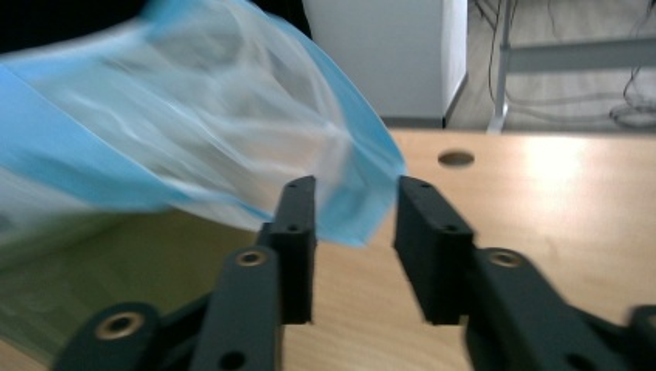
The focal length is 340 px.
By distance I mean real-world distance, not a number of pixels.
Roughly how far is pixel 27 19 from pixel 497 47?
3.114 m

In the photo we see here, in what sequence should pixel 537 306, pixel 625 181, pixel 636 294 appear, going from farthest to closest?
pixel 625 181, pixel 636 294, pixel 537 306

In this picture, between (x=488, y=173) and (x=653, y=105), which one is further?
(x=653, y=105)

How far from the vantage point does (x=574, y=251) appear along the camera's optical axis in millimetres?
306

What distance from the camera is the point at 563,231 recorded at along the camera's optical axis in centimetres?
32.8

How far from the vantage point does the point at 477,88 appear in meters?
2.244

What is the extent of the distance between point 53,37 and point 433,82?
1.637m

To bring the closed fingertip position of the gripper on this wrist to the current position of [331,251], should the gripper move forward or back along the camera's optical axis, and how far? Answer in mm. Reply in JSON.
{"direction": "forward", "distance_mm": 256}

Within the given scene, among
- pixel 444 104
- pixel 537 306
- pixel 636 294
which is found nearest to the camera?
pixel 537 306

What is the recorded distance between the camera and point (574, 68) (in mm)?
1548

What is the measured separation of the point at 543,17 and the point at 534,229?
4060 millimetres

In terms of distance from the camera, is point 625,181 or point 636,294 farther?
point 625,181

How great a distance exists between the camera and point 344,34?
1839mm

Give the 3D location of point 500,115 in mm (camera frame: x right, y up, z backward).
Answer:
(915, 369, -1768)

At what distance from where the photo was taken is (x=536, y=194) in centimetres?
38.1

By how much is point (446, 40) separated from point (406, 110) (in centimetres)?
41.6

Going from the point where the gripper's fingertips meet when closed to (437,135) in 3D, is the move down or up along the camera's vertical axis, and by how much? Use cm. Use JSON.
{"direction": "up", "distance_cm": 8.7}

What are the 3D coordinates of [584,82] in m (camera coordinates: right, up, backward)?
(1.550, 0.618, -2.013)

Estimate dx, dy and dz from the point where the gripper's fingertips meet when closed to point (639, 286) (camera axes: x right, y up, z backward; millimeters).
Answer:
(240, -75, -154)

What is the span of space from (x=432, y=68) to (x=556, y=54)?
1.814 feet

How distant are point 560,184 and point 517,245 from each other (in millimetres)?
121

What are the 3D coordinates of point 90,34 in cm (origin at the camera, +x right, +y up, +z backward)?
(-85.2, 54.2, -120.2)

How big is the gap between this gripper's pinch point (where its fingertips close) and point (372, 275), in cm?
23.5

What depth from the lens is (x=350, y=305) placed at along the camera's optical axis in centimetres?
30.6

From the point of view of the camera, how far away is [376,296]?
309 millimetres

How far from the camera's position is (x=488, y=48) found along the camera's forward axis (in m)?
2.921

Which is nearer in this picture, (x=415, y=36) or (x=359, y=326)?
(x=359, y=326)
